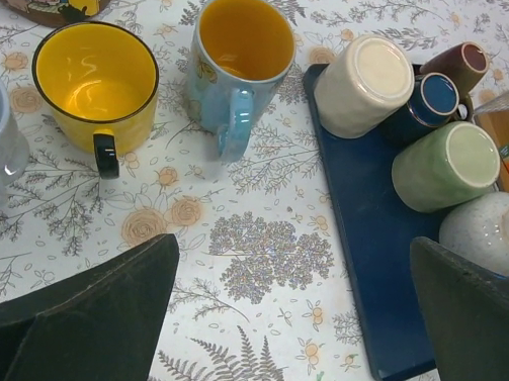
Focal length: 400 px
[request] Relative to the white cup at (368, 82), is the gripper on the right?
[reply] no
[request] Horizontally speaking, would a leftward step take the gripper toward the blue mug at (242, 54)?
[reply] yes
[request] Is the yellow mug at (94, 69) to be moved right or left in the image to line up with the gripper, which stays still?
[reply] right
